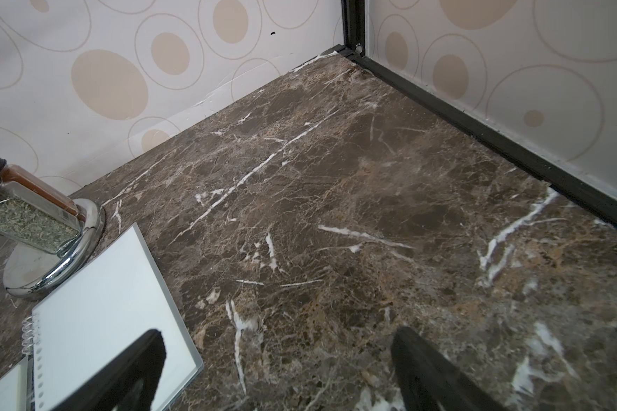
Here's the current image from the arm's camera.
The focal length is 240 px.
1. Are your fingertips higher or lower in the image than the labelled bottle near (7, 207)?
Lower.
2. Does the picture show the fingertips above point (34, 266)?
No.
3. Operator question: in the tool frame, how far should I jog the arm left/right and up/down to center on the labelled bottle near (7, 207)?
Left 297 millimetres, down 28 millimetres.
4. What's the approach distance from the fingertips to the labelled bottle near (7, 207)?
Roughly 163 millimetres.
